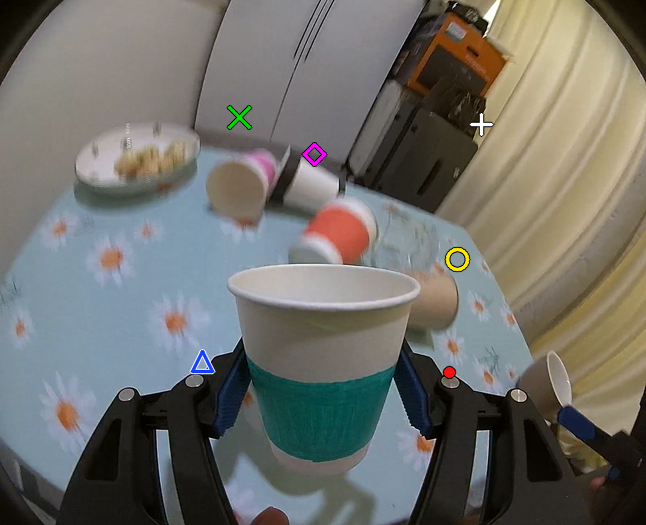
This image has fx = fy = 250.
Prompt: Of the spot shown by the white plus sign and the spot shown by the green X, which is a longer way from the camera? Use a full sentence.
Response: Between the spot shown by the white plus sign and the spot shown by the green X, the more distant from the lens is the spot shown by the green X.

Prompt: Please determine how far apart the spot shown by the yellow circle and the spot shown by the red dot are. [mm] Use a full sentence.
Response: As the crow flies, the spot shown by the yellow circle to the spot shown by the red dot is 259 mm.

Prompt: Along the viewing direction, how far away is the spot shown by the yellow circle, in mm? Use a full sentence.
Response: The camera is separated from the spot shown by the yellow circle by 433 mm.

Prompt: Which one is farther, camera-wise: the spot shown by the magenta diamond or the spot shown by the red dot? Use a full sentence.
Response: Out of the spot shown by the magenta diamond and the spot shown by the red dot, the one further from the camera is the spot shown by the magenta diamond.

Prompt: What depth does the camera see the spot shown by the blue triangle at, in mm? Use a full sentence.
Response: The estimated depth of the spot shown by the blue triangle from the camera is 166 mm.

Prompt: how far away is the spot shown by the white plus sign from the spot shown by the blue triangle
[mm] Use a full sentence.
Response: The actual distance between the spot shown by the blue triangle and the spot shown by the white plus sign is close to 1428 mm.

